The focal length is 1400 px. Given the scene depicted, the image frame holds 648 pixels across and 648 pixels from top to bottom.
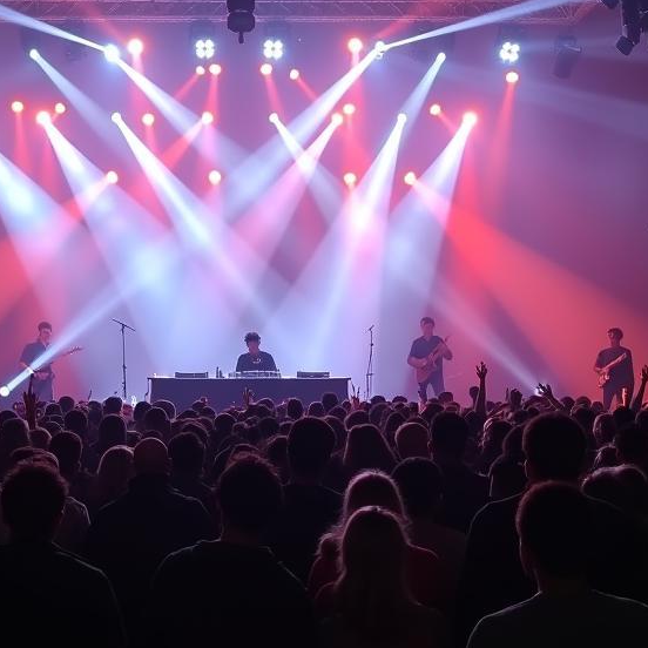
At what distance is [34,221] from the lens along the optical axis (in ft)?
77.5

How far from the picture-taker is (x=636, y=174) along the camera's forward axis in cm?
2374

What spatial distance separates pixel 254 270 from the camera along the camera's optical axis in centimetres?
2389

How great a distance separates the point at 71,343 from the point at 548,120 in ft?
29.2

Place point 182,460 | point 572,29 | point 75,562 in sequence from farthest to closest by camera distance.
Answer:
point 572,29 > point 182,460 > point 75,562

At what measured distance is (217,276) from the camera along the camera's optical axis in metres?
23.8

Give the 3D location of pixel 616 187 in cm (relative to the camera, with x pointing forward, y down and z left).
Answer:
(2391, -230, -492)

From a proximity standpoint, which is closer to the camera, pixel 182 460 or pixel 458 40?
pixel 182 460

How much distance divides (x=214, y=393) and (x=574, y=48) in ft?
27.4

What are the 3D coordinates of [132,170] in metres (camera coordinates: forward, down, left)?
(23.52, -2.59, 3.24)

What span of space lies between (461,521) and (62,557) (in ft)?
9.39

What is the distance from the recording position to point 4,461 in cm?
775

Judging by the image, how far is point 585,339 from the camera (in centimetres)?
2387

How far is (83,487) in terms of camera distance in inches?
298

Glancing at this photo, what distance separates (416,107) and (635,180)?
12.7ft

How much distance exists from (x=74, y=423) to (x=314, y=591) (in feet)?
18.3

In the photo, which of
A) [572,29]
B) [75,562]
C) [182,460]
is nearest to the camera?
[75,562]

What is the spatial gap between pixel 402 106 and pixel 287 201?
2.51 metres

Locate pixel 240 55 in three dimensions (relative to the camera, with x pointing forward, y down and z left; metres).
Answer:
(23.17, -4.45, 1.39)

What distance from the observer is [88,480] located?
761cm

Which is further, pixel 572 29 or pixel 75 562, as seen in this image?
pixel 572 29

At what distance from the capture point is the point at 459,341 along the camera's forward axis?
23.8m
